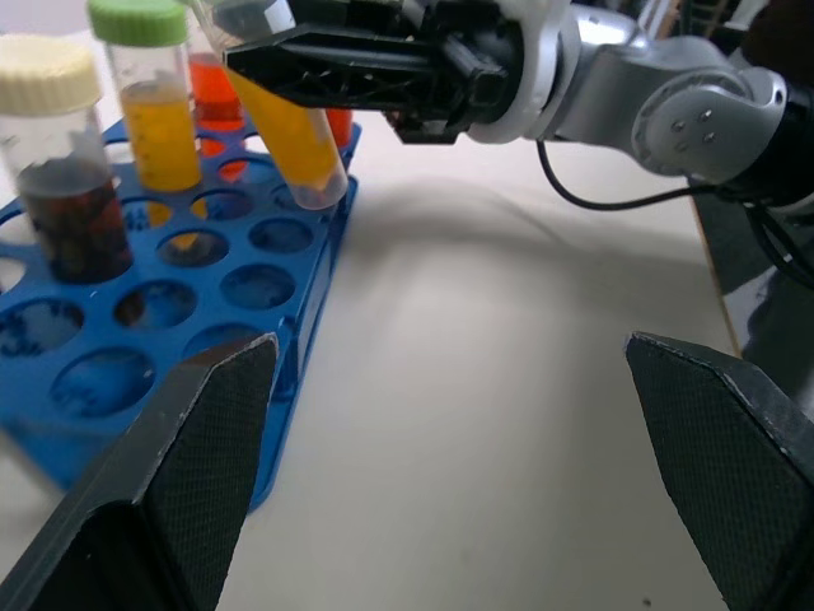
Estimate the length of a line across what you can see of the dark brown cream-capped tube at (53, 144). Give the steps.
True size ≈ 7.3 cm
Edge pixels: (35, 36), (75, 270)
Size in pixels = √((75 - 35)² + (270 - 36)²) = 237 px
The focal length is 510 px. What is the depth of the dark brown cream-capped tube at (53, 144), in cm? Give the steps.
Depth = focal length · true size / size in pixels = 510 · 7.3 / 237 = 15.7 cm
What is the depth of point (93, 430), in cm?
14.2
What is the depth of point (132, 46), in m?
0.189
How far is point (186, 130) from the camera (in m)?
0.224
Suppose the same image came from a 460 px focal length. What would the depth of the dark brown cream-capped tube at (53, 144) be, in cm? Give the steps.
Depth = focal length · true size / size in pixels = 460 · 7.3 / 237 = 14.2 cm
